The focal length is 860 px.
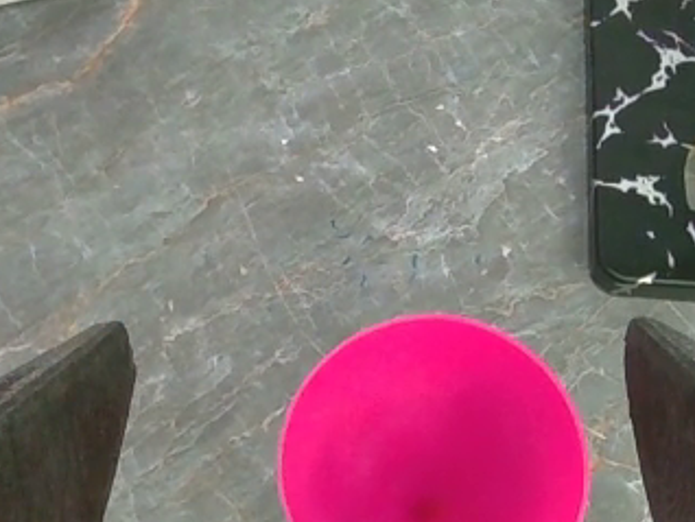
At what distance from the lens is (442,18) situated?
0.485 m

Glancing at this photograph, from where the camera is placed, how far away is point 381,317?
41.9 cm

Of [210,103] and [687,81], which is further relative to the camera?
[210,103]

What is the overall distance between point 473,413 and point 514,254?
159mm

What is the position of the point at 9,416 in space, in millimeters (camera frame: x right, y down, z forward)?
(-40, 18, 103)

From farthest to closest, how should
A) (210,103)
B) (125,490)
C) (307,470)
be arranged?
(210,103), (125,490), (307,470)

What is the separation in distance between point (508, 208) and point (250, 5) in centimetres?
19.5

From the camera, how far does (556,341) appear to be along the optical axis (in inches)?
16.08

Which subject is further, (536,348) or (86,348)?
(536,348)

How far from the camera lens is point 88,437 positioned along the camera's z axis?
0.129m

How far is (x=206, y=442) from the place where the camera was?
0.401 m

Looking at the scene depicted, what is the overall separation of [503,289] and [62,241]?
226 millimetres

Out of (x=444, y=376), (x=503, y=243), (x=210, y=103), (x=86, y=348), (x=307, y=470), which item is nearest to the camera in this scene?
(x=86, y=348)

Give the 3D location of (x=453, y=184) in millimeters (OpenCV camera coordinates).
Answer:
(56, -40, 444)

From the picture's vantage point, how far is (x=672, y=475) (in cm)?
12.2

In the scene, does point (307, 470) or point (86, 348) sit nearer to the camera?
point (86, 348)

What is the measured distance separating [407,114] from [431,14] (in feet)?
0.228

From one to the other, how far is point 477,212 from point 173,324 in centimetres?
16.2

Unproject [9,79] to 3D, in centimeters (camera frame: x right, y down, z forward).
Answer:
(-19.1, -10.3, 48.7)

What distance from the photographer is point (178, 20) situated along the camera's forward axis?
0.495 m

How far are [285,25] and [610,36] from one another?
0.183 meters

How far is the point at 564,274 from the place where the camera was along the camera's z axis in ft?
1.382

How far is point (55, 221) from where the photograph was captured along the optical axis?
450mm
